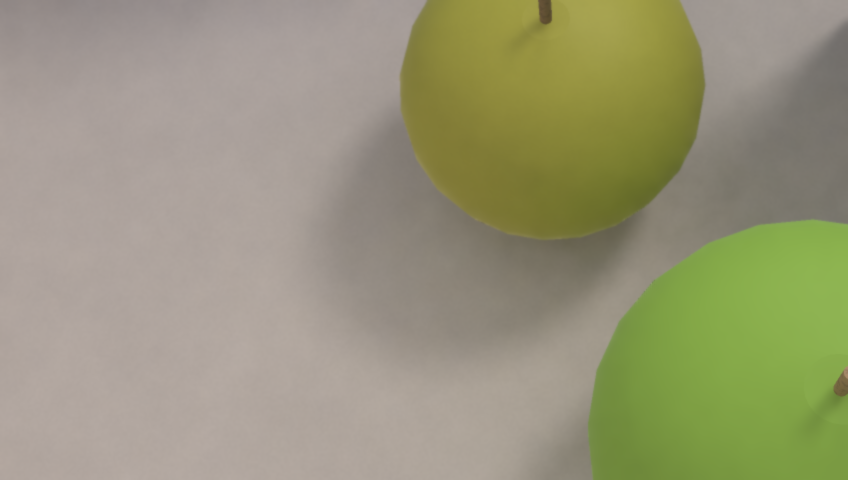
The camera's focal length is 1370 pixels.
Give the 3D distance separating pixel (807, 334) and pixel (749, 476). 26 mm
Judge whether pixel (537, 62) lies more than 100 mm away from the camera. yes
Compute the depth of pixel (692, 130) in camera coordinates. 286 mm
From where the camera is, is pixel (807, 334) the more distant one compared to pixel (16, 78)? no
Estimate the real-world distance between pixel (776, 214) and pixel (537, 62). 80 mm
